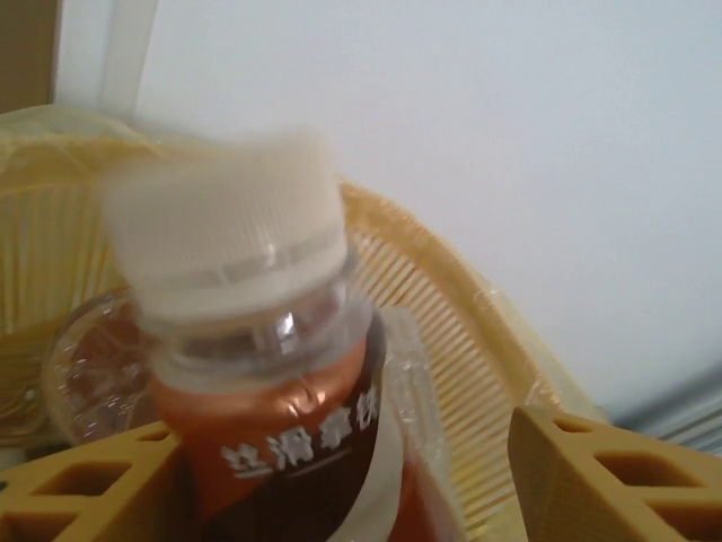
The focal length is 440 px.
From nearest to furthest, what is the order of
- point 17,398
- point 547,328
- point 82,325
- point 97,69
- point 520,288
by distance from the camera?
1. point 82,325
2. point 17,398
3. point 97,69
4. point 520,288
5. point 547,328

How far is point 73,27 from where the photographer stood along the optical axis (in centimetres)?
34.7

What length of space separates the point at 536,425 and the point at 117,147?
0.173 metres

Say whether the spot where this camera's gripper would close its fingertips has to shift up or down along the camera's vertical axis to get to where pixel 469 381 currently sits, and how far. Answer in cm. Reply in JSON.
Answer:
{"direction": "down", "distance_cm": 2.7}

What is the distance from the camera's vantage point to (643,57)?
0.380 m

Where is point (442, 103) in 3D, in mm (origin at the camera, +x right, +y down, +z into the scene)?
(79, -151, 403)

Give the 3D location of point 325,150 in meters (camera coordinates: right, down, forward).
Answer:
(-0.030, -0.115, 0.432)

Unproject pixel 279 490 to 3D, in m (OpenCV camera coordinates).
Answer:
(-0.013, 0.037, 0.073)

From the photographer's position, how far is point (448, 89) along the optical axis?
39.5 centimetres

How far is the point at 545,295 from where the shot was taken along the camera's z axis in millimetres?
586

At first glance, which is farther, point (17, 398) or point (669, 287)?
point (669, 287)

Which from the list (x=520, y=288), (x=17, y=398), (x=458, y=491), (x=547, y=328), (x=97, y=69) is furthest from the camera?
(x=547, y=328)

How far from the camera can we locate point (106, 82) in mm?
379

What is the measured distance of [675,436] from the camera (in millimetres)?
742

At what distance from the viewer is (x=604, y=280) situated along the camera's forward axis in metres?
0.572

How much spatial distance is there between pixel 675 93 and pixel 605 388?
53.1 cm

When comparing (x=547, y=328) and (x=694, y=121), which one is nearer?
(x=694, y=121)

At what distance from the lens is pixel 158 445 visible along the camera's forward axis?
0.076m

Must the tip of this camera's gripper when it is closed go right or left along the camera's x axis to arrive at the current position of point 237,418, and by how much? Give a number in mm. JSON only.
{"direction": "left", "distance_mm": 20}

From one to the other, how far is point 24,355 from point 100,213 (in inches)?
2.99

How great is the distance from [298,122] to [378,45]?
3.90 inches

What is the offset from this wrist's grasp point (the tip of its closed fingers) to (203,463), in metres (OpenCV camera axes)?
(-0.027, -0.001, -0.020)

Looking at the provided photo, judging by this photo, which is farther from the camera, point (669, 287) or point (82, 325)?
point (669, 287)

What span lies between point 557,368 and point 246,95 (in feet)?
2.021

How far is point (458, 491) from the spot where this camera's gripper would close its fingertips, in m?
0.170

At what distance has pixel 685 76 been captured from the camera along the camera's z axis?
39.3 cm
